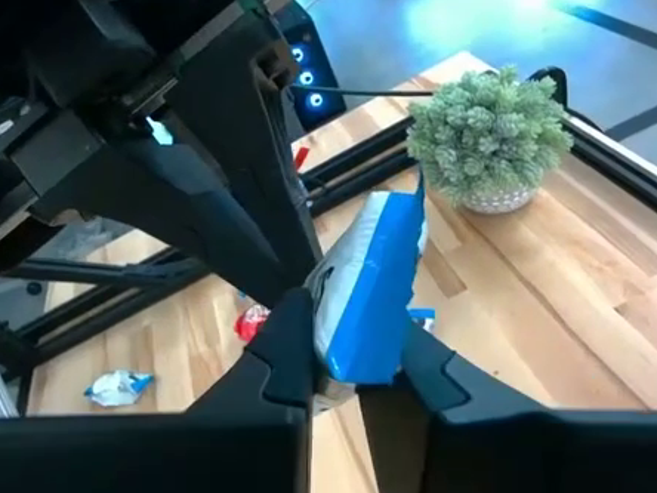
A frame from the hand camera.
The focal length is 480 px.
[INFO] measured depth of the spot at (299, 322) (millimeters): 87
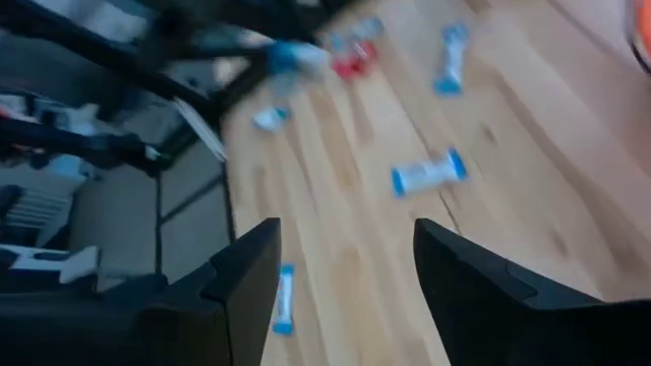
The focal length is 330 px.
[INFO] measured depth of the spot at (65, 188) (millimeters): 3608
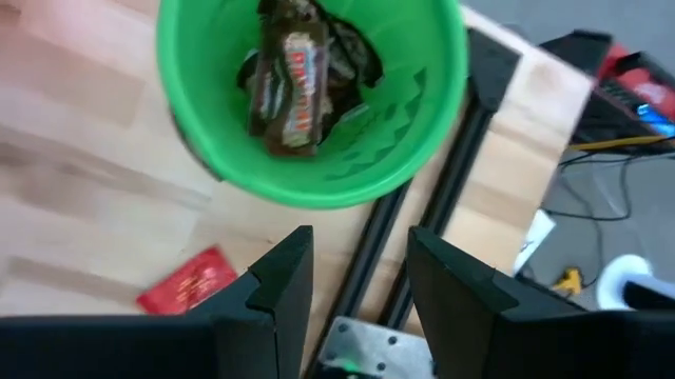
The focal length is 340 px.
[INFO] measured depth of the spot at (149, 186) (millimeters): 298
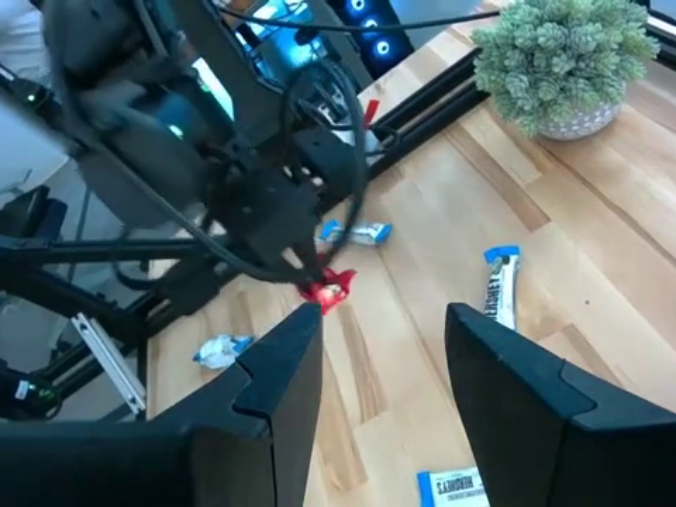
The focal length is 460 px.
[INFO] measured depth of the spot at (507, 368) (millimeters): 75
